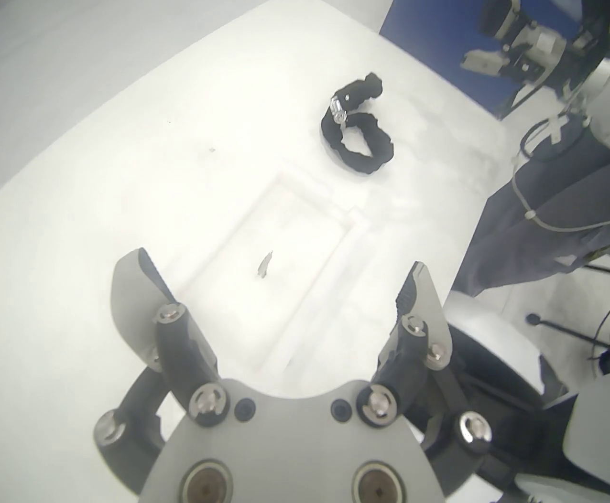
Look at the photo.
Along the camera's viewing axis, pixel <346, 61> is 17.4 inches out.
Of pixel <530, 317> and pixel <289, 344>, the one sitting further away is pixel <530, 317>.
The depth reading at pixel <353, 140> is 15.4 inches.
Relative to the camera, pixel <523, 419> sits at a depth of 22.7 inches.
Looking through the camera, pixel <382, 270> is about 13.3 inches away.
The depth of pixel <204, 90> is 14.2 inches.
